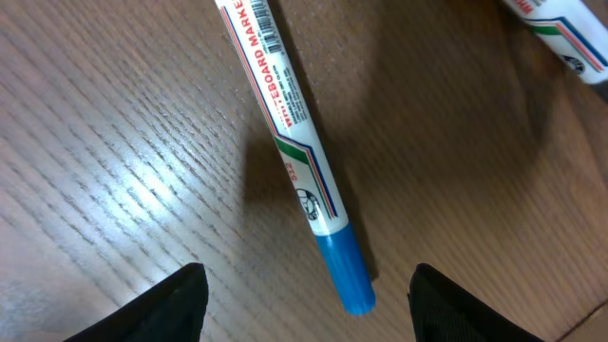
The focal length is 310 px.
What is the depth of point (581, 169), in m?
0.137
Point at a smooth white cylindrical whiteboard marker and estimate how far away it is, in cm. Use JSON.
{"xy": [245, 13], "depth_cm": 9.6}
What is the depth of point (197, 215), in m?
0.124
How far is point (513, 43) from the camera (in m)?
0.121
